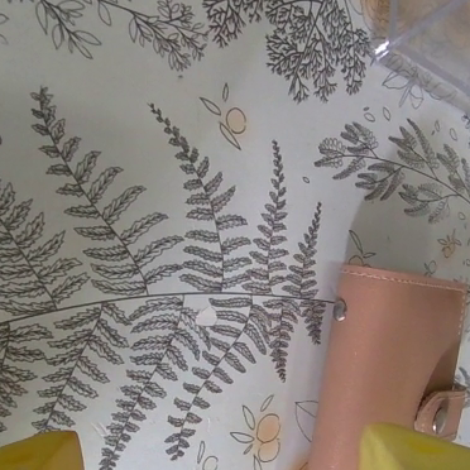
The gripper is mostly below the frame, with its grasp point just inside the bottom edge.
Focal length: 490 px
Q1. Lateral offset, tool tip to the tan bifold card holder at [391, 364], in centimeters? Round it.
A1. 6 cm right, roughly.

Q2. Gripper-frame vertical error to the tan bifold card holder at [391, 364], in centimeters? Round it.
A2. Shift 3 cm down.

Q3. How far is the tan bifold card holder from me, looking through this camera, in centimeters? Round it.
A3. About 17 cm.

